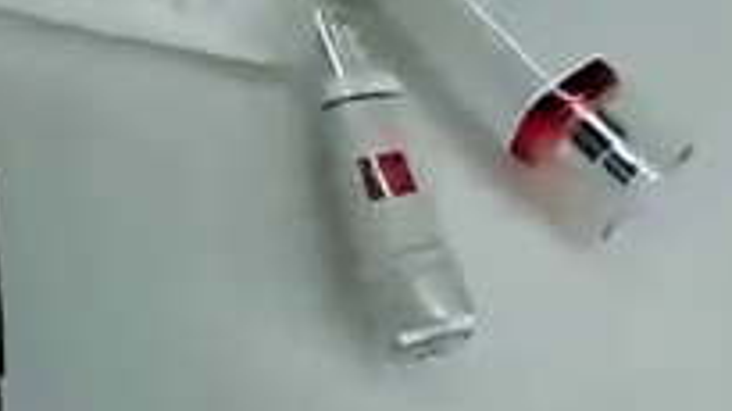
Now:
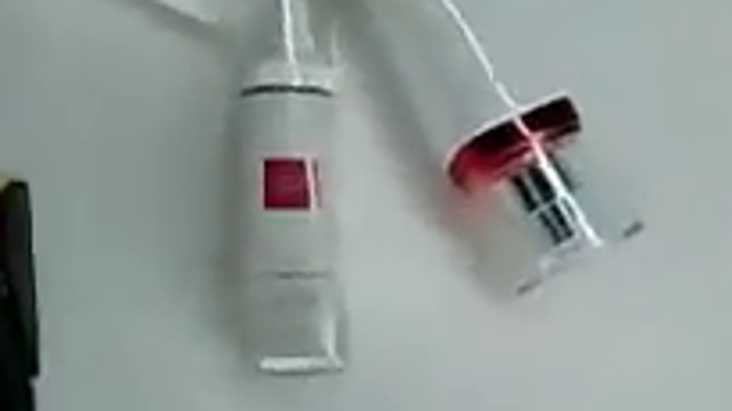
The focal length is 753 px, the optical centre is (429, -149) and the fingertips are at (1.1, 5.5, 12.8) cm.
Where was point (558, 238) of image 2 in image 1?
[624, 179]
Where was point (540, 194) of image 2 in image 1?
[599, 145]
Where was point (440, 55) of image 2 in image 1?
[478, 49]
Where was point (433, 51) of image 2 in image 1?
[470, 47]
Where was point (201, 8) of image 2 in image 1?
[256, 51]
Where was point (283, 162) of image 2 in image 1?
[379, 158]
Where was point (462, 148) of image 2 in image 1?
[523, 118]
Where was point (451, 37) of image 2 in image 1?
[483, 32]
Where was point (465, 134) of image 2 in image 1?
[522, 106]
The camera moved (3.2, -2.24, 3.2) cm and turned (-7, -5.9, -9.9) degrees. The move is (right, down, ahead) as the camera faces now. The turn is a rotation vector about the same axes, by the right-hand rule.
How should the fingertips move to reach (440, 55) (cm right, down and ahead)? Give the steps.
In image 1: (478, 49)
Lens distortion: small
Without the rotation = (478, 49) rotated by (7, 5.9, 9.9) degrees = (528, -33)
Parallax in x = 528 − 440 = 88 px
Pixels from centre = 528 − 429 = 99 px
Depth = (focal length × move right − pixels from centre × move ahead) ÷ parallax = (753 × 3.2 − 99 × 3.2) ÷ 88 = (2409.6 − 316.8) ÷ 88 = 2092.8 ÷ 88 = 23.8 cm
Right of the camera ≈ 0.4 cm
Down from the camera ≈ 6.6 cm
From the fingertips = (right, down, depth) − fingertips = (0.4, 6.6, 23.8) − (1.1, 5.5, 12.8) = (-0.7, 1.1, 11.0) cm
Would closing now pinch that exact spot? no
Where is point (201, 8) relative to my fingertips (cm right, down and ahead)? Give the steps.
In image 1: (256, 51)
Lens distortion: small
Without the rotation = (256, 51) rotated by (7, 5.9, 9.9) degrees = (316, -72)
Parallax in x = 316 − 201 = 115 px
Pixels from centre = 316 − 429 = -113 px
Depth = (focal length × move right − pixels from centre × move ahead) ÷ parallax = (753 × 3.2 − (-113) × 3.2) ÷ 115 = (2409.6 − (-361.6)) ÷ 115 = 2771.2 ÷ 115 = 24.1 cm
Right of the camera ≈ -7.6 cm
Down from the camera ≈ 5.3 cm
From the fingertips = (right, down, depth) − fingertips = (-7.6, 5.3, 24.1) − (1.1, 5.5, 12.8) = (-8.7, -0.2, 11.3) cm
Would closing now pinch that exact spot? no
